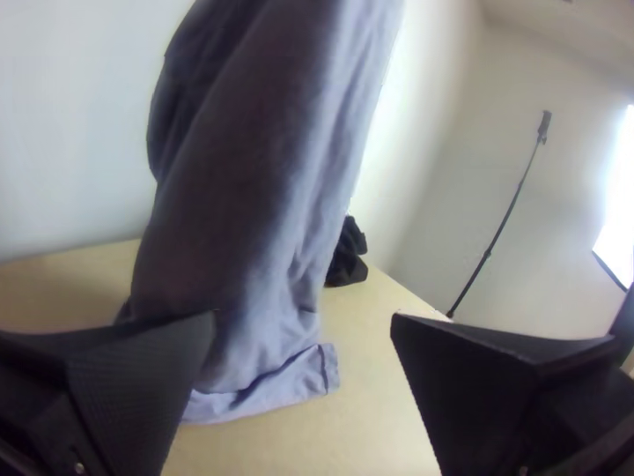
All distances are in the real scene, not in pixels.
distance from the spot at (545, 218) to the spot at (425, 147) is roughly 78 cm
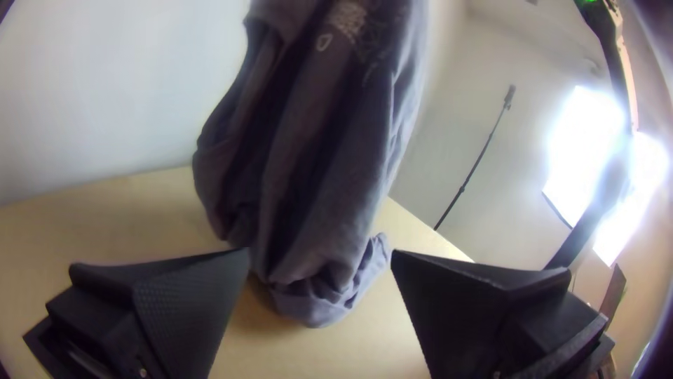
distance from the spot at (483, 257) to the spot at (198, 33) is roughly 206 cm
